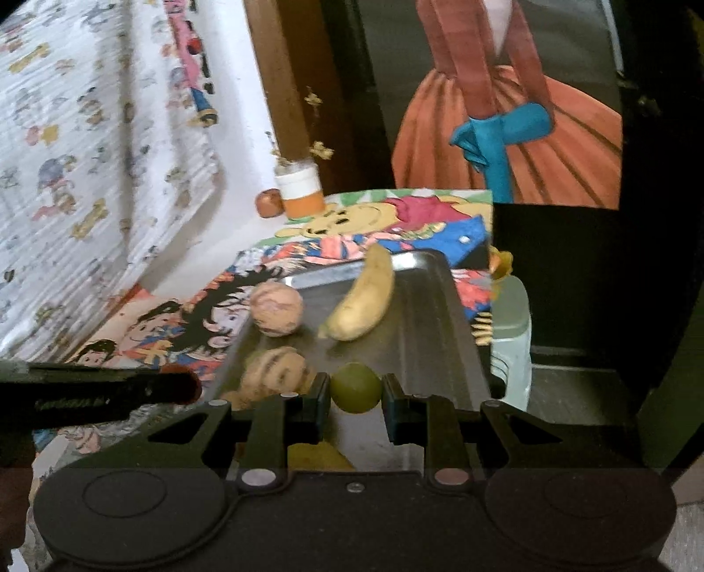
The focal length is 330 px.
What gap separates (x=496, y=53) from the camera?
53.2cm

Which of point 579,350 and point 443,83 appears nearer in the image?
point 443,83

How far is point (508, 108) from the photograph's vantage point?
0.600 metres

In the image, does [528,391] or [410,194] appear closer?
[410,194]

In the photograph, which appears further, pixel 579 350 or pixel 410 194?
pixel 579 350

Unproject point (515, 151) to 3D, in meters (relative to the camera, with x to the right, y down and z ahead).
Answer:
(0.378, -0.359, 0.654)

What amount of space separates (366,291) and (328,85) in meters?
0.651

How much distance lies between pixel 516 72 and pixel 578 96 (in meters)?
0.155

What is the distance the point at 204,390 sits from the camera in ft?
0.846

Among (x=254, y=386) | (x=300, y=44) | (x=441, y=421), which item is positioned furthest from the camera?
(x=300, y=44)

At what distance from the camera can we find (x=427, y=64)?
0.613 m

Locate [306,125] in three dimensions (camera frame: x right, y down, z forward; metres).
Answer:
(-0.104, -0.372, 0.613)

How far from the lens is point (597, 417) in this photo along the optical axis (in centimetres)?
73.2

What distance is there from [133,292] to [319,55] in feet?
2.146

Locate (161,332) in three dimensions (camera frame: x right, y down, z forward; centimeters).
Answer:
(-24.1, 3.7, 35.6)

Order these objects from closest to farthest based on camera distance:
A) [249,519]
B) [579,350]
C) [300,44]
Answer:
[249,519] → [300,44] → [579,350]

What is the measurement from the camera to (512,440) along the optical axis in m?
0.065

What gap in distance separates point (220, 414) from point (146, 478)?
3.3 centimetres

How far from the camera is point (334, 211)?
607 millimetres

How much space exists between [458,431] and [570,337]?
1028mm

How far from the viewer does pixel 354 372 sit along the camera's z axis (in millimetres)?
138

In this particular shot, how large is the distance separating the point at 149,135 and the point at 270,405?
554 mm

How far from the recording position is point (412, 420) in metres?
0.093
